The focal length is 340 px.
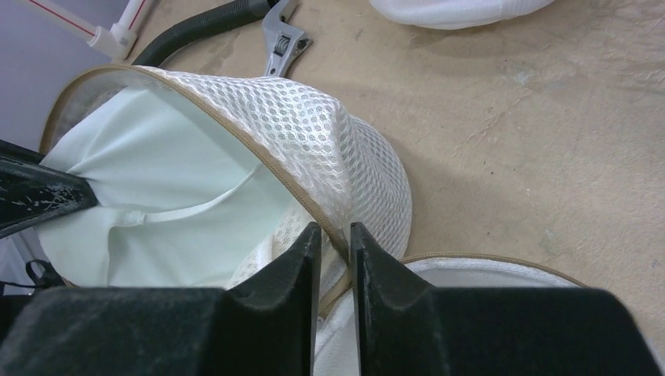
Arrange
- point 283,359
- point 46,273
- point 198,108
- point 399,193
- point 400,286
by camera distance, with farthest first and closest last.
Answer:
1. point 46,273
2. point 399,193
3. point 198,108
4. point 400,286
5. point 283,359

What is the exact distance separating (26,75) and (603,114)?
0.73m

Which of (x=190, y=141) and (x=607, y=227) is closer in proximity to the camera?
(x=190, y=141)

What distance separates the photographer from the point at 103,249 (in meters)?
0.16

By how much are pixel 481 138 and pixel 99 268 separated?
232mm

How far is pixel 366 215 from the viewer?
0.17 meters

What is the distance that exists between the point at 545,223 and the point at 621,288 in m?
0.05

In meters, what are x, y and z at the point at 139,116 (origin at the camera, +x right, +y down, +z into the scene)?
(-0.090, -0.035, 0.154)

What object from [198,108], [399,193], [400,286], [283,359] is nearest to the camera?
[283,359]

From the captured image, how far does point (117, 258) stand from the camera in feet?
0.55

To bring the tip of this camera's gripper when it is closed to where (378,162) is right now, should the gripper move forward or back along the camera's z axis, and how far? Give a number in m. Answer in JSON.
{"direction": "forward", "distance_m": 0.033}

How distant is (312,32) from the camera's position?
0.33m

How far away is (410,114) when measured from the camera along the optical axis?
25.5cm

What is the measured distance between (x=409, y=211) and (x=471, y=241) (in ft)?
0.14

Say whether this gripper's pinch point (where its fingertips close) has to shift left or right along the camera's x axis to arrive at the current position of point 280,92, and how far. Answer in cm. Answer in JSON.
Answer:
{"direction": "left", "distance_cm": 2.6}

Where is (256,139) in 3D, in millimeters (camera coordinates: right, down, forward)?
(-33, -22, 137)

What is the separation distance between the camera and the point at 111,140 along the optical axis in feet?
0.51

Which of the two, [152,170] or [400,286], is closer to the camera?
[400,286]

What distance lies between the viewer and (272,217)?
0.536 ft

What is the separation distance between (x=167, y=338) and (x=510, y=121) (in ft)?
0.77

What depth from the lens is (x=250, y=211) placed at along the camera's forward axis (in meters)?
0.16

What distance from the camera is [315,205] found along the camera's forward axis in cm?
13.4

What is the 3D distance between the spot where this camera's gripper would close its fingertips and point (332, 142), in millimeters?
38

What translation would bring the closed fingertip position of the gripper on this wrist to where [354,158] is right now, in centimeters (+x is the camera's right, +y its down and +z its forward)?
(0.9, -3.2, 1.4)

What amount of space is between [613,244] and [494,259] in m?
0.06

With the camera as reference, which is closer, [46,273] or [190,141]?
[190,141]

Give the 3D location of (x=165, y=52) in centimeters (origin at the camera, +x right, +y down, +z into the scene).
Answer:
(-22.4, -18.2, 43.7)
